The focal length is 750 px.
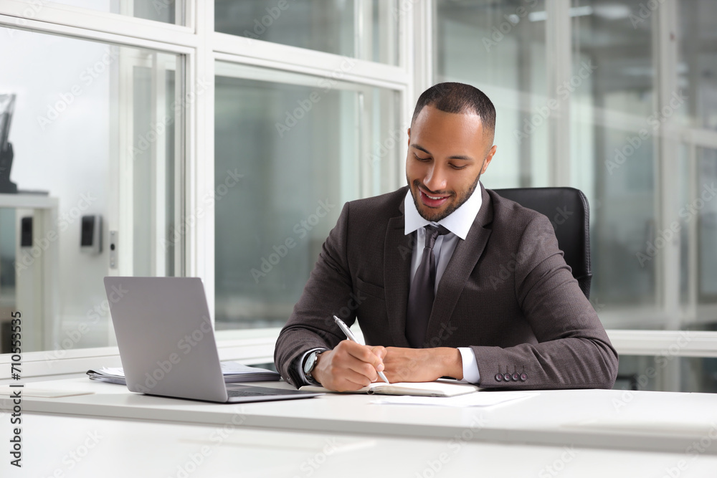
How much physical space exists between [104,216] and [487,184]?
1913 millimetres

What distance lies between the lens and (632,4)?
3.48m

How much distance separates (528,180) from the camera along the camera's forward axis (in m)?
3.75

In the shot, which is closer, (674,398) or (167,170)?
(674,398)

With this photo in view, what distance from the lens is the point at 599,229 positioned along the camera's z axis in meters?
3.53

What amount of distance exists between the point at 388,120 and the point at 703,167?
1.49 m

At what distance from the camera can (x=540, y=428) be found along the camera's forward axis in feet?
3.29

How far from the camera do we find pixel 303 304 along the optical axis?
6.16 feet

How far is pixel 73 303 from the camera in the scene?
272 cm

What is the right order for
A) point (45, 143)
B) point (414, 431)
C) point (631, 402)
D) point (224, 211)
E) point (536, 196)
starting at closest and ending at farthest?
point (414, 431) < point (631, 402) < point (536, 196) < point (45, 143) < point (224, 211)

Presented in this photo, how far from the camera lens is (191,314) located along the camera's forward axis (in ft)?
4.03

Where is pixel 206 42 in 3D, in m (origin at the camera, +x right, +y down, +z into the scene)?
(-0.60, -0.78, 2.99)

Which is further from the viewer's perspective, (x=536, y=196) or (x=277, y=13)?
(x=277, y=13)

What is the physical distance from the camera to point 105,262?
282 cm

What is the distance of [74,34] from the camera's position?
263cm

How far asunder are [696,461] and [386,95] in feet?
10.0

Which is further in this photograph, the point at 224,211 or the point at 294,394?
the point at 224,211

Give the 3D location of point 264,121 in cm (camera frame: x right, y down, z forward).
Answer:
(-41, -52, 331)

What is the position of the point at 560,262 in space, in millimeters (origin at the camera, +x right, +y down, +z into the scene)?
(481, 56, 1790)

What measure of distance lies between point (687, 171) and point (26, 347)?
2820 millimetres

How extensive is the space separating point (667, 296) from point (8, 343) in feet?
8.91

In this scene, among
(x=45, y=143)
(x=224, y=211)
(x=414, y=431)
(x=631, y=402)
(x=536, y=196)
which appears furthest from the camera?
(x=224, y=211)

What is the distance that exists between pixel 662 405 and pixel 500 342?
64 cm
